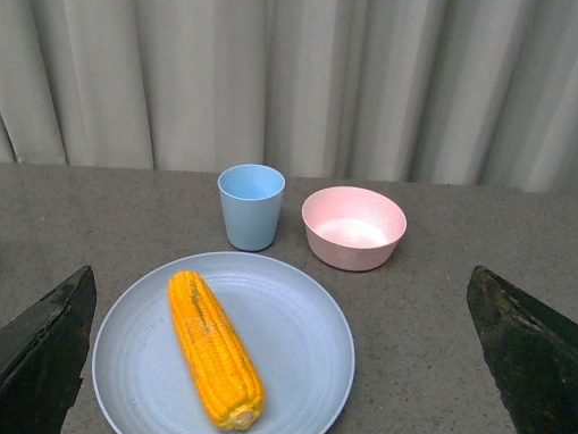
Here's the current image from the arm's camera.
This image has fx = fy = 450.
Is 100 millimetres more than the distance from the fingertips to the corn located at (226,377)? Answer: Nope
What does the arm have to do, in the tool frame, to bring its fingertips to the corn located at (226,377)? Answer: 15 millimetres to the left, 230 millimetres down, 141 millimetres forward
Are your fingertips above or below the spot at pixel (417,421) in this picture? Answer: Above
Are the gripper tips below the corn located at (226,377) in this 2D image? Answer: Nope
